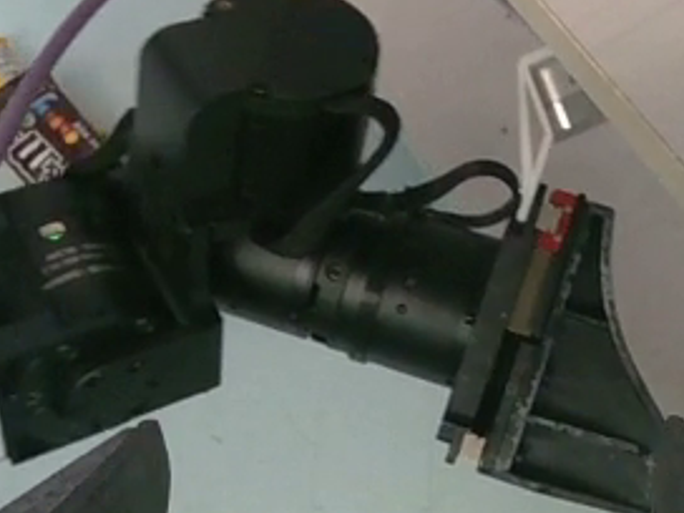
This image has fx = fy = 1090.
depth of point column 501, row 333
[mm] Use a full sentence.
Measured from the camera, point column 501, row 333 is 356mm away.
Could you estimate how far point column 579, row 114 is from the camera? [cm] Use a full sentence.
The estimated depth of point column 579, row 114 from the camera is 36.4cm.
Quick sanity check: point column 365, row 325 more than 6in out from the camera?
yes
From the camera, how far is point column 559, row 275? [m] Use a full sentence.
The camera is separated from point column 559, row 275 by 0.357m.
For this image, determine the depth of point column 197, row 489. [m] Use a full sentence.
The camera is separated from point column 197, row 489 by 0.581m.
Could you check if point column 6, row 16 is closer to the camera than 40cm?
no
